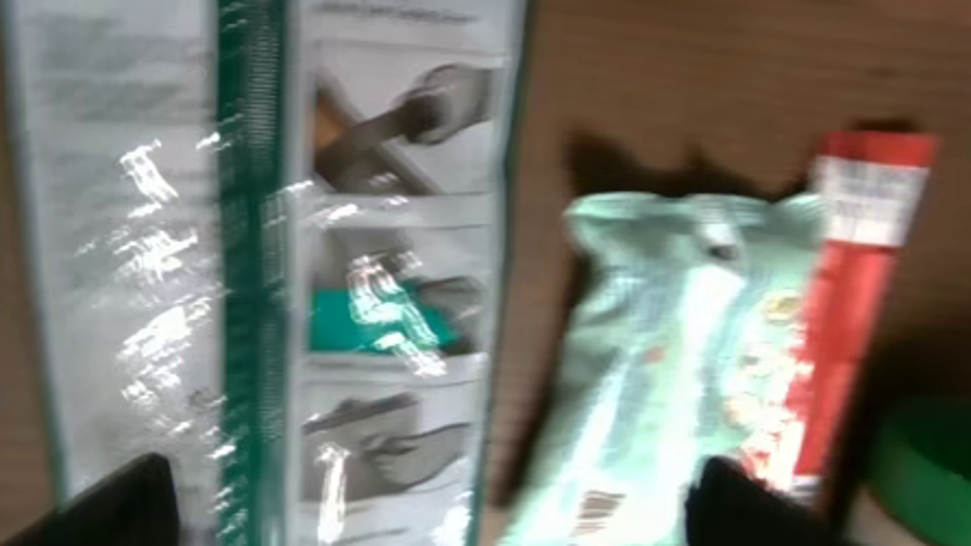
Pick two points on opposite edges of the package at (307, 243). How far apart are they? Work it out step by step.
Actual size ≈ 13.0 cm
Endpoints: (29, 243), (506, 243)
Apparent size = 506 - 29 = 477 px
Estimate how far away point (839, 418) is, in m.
0.248
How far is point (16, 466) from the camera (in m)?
0.220
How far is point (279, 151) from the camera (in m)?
0.183
